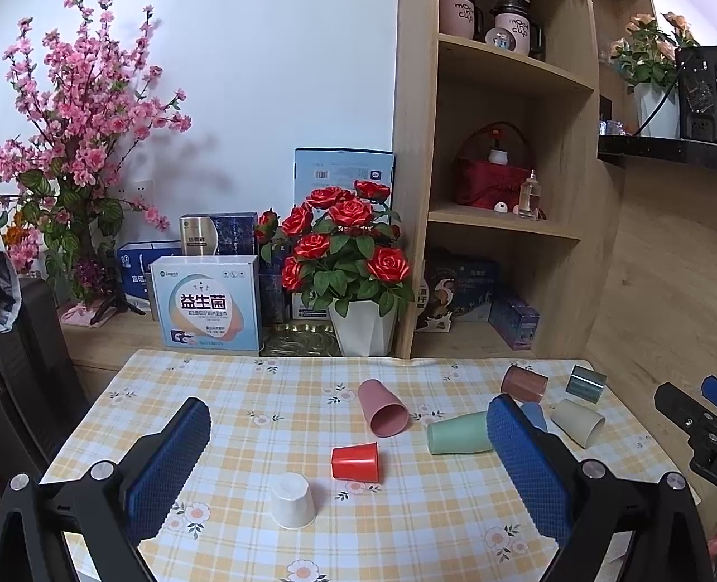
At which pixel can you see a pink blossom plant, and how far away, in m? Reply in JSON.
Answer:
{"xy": [69, 151], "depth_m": 0.646}

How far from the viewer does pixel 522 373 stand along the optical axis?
2.164 feet

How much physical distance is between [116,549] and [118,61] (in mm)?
1300

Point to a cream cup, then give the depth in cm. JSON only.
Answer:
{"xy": [578, 422], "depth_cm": 52.1}

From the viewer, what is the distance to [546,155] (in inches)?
32.16

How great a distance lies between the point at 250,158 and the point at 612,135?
97.5 centimetres

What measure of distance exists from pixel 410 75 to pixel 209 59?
618mm

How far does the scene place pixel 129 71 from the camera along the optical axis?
0.761m

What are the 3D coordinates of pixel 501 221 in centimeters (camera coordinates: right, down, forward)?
(30.4, -15.0, 67.8)

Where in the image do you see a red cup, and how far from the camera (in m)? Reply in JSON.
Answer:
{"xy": [356, 462], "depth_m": 0.443}

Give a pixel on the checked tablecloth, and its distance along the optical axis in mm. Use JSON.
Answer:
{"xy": [404, 553], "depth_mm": 347}

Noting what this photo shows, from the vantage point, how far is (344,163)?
0.883m

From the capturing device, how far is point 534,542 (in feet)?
1.118

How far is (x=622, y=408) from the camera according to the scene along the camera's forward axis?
1.999 feet

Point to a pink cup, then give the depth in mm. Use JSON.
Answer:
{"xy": [381, 407], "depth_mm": 538}

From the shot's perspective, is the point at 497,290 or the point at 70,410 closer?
the point at 70,410

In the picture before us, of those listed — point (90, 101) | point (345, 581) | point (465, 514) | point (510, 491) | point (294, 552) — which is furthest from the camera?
point (90, 101)

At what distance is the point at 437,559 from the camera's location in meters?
0.334

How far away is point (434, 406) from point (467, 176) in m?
0.601

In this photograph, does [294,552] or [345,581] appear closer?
[345,581]

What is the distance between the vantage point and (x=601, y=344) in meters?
0.746

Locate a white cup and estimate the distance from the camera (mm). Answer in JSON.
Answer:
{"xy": [292, 500], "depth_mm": 359}

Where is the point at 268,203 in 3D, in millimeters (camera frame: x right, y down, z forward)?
(-269, -264, 989)
